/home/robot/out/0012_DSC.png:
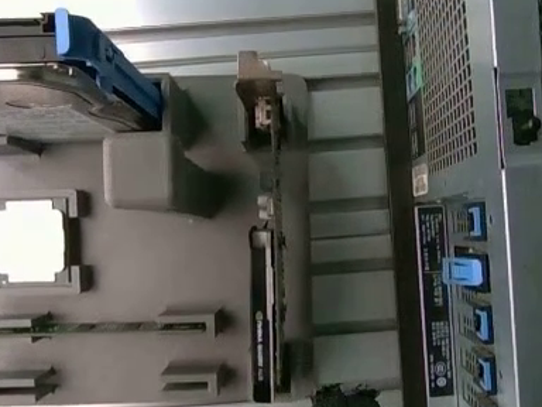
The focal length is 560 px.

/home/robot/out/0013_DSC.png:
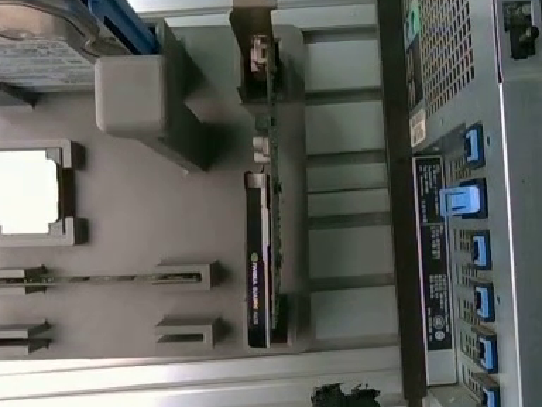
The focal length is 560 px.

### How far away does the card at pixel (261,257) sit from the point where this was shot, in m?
0.286 meters

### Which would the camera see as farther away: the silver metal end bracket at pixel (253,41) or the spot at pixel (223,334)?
the spot at pixel (223,334)

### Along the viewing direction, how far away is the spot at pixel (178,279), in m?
0.337 meters

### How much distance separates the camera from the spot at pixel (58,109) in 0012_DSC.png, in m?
0.269 meters

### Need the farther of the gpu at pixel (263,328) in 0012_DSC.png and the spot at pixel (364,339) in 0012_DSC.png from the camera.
the spot at pixel (364,339) in 0012_DSC.png

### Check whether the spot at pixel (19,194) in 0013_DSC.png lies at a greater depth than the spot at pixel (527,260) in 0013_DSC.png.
yes

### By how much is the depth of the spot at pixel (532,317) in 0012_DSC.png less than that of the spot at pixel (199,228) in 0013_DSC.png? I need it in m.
0.174 meters

